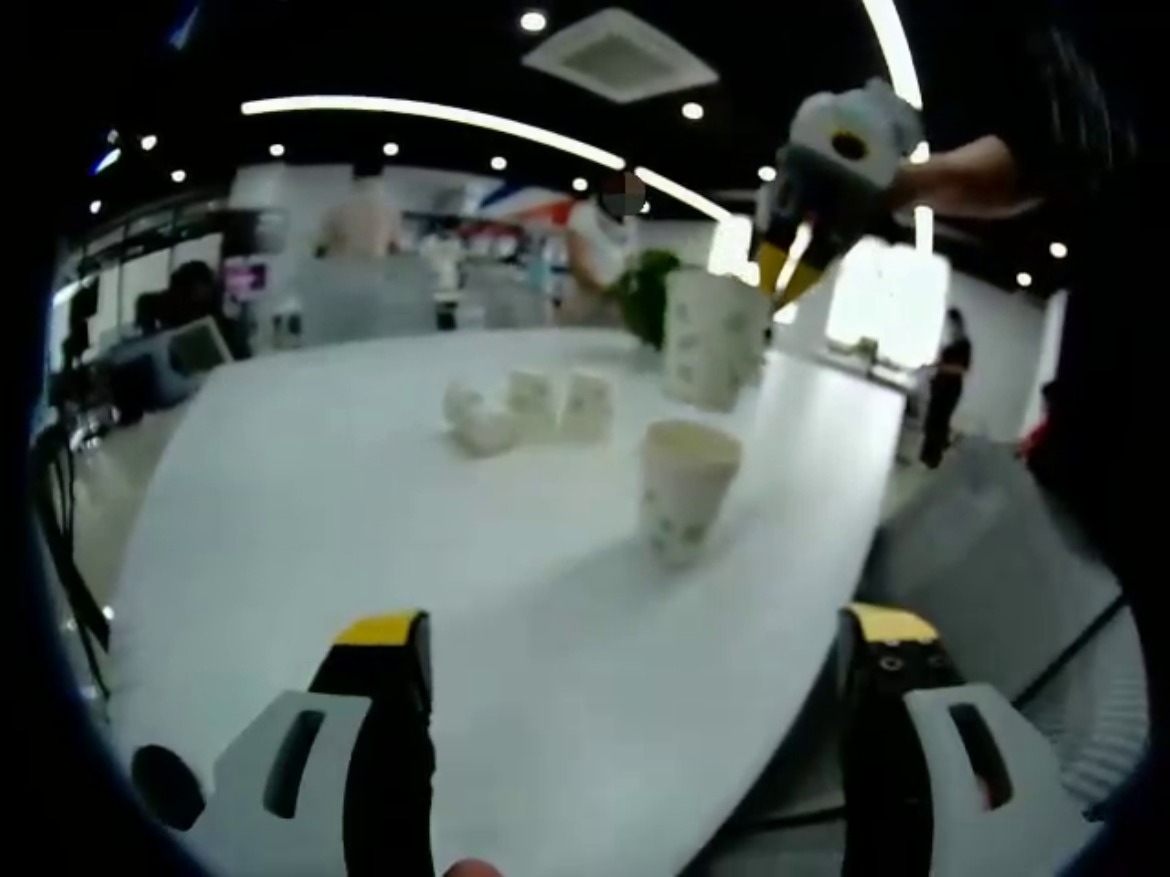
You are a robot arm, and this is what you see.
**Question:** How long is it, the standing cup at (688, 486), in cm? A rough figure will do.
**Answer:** 10 cm

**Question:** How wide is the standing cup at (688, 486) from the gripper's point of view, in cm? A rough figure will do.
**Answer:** 6 cm

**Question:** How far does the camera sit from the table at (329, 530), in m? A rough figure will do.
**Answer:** 0.24 m

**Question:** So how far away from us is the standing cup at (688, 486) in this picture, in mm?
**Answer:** 248 mm

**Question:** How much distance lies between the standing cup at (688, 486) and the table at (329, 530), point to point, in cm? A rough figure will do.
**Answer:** 28 cm

